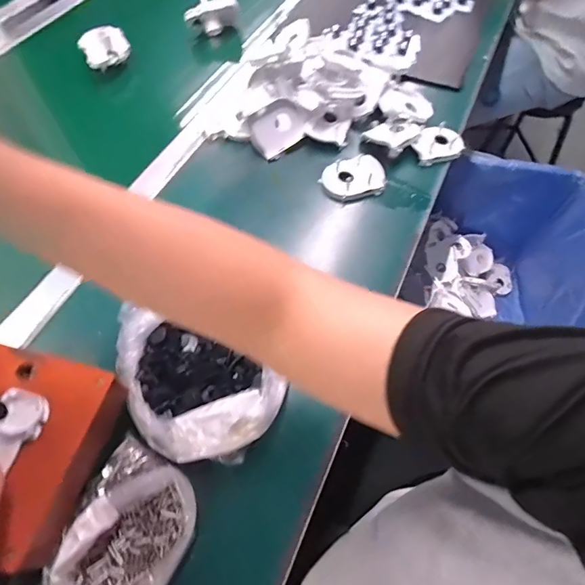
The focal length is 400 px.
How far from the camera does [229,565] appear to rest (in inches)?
13.38

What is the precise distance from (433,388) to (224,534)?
0.265 metres

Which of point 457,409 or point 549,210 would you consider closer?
point 457,409

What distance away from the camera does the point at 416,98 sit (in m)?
0.621

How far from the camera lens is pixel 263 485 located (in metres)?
0.368

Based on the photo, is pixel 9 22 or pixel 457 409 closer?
pixel 457 409

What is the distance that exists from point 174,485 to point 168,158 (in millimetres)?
448

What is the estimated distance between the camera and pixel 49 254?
22.0cm

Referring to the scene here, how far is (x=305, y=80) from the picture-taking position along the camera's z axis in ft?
1.977

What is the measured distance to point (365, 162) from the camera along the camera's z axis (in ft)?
1.819

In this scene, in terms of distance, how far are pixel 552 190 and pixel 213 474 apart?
78.1 centimetres

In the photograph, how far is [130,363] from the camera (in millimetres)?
394

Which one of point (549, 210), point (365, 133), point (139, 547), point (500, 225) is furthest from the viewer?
point (500, 225)

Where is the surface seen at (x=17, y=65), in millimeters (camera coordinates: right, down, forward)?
(-464, -384, 668)

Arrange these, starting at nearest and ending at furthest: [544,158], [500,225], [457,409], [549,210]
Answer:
[457,409] < [549,210] < [500,225] < [544,158]

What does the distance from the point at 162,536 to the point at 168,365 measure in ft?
0.502

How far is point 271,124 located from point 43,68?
41.5 cm

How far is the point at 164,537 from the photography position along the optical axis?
344 mm

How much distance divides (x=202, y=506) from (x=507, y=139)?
4.964ft

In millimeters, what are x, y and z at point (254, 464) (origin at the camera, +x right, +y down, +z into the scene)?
(-36, 163, 374)

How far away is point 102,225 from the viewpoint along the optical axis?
0.229 m

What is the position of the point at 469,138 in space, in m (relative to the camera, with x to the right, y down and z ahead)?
(0.553, -0.481, 1.235)

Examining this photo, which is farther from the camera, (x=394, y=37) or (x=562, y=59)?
(x=562, y=59)
